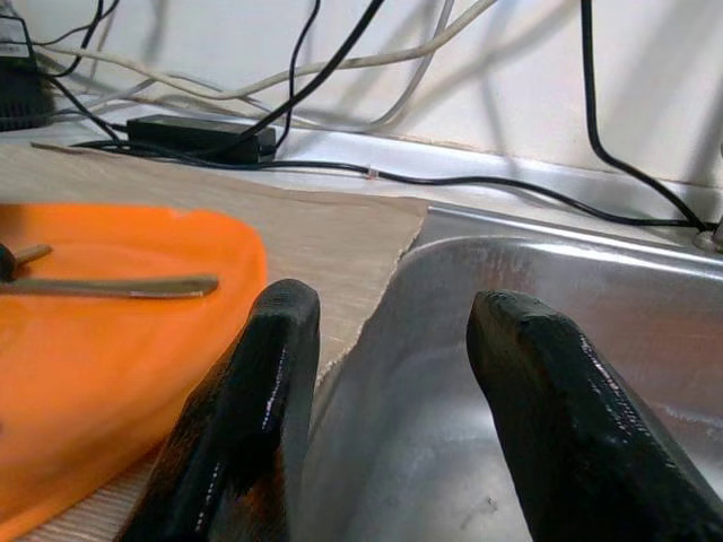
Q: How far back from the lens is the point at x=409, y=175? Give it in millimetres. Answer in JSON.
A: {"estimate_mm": 435}
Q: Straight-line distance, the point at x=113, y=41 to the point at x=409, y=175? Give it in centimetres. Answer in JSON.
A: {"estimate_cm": 35.4}
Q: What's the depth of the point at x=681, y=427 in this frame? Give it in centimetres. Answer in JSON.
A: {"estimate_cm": 35.3}
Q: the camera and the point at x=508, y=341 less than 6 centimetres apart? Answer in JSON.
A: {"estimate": false}
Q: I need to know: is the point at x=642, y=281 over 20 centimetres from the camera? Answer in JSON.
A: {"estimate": true}
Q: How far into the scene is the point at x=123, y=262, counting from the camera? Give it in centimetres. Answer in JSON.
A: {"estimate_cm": 20.4}
